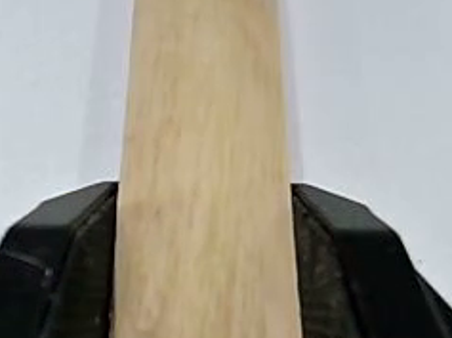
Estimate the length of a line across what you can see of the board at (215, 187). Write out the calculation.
Real size ≈ 2.7 cm
Edges: (118, 192), (288, 185)
Size in pixels = √((288 − 118)² + (192 − 185)²) = 170 px
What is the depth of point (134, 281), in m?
0.085
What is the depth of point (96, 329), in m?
0.080
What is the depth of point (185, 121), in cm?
9.8
